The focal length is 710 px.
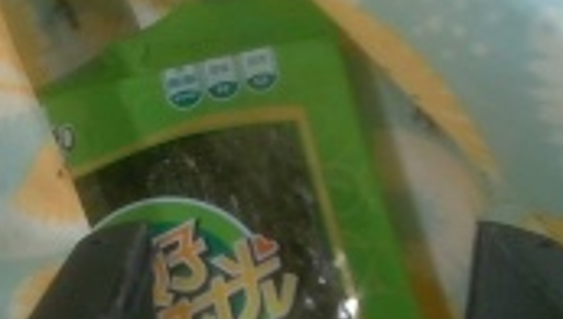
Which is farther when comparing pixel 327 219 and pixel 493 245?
pixel 327 219

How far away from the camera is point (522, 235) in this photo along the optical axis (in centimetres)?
9.7

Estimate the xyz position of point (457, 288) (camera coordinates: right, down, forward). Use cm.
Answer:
(4.2, 3.1, 16.9)

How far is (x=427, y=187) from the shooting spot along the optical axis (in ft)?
0.588

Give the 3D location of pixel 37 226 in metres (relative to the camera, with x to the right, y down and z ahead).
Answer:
(-0.049, 0.014, 0.140)

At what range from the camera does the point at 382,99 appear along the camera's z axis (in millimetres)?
187

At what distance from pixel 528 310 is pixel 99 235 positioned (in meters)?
0.058

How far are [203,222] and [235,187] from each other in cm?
1.2

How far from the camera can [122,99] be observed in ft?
0.590

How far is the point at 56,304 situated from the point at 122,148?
0.335 feet

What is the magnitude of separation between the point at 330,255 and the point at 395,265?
16 mm

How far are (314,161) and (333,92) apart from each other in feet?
0.060

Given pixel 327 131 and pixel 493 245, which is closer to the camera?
pixel 493 245

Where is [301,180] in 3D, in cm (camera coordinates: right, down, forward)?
(0.5, 0.5, 17.5)

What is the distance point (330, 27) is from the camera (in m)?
0.185

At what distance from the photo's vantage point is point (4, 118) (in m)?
0.147

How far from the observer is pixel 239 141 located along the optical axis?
178mm

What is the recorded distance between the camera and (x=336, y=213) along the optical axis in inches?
6.79

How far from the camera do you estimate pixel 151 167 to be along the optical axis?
175 millimetres
